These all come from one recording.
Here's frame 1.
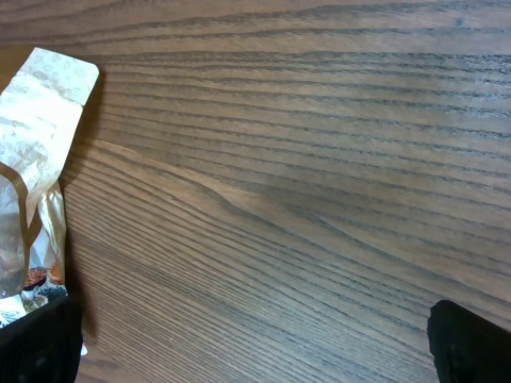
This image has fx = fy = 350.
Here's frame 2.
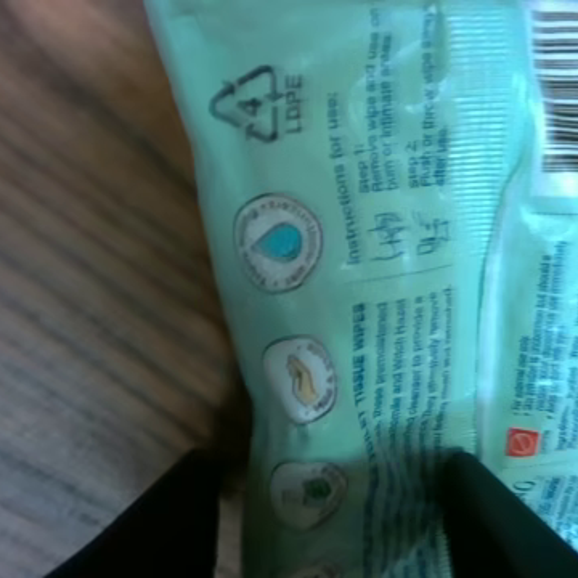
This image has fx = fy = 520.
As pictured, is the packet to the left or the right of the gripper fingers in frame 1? left
